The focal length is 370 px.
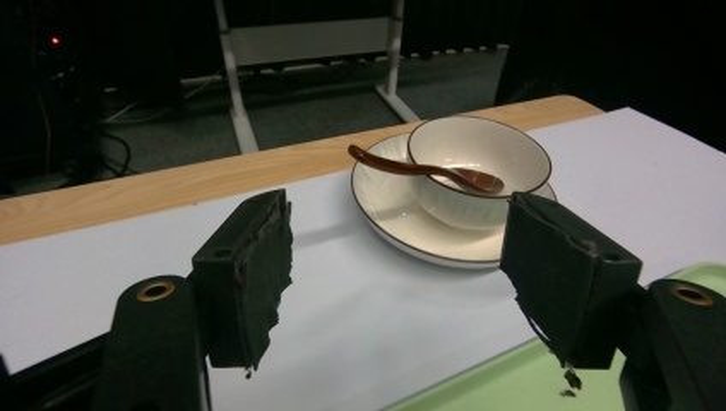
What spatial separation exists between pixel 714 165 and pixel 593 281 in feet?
1.732

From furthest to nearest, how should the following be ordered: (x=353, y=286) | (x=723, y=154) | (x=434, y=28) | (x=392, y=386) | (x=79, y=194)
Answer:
(x=434, y=28) → (x=723, y=154) → (x=79, y=194) → (x=353, y=286) → (x=392, y=386)

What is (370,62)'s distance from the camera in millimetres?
2283

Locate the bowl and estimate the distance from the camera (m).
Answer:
(483, 165), 0.346 m

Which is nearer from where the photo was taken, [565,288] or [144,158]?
[565,288]

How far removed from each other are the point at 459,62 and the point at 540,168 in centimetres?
229.2

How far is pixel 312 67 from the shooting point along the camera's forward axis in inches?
86.23

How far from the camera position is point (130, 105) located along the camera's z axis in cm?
173.1

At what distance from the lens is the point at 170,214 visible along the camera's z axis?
0.334 metres

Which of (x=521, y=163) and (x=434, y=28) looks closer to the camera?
(x=521, y=163)

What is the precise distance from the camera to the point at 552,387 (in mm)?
228

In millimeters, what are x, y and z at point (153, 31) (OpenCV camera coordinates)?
(-767, -637, 1348)

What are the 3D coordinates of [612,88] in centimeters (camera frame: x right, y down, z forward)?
(82.4, -39.0, 122.0)

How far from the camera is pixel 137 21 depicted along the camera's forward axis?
4.451 feet

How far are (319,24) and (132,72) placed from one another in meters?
0.802

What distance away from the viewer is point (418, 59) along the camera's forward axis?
7.751 feet

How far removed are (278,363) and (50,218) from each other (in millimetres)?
282

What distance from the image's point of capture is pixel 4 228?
1.108ft
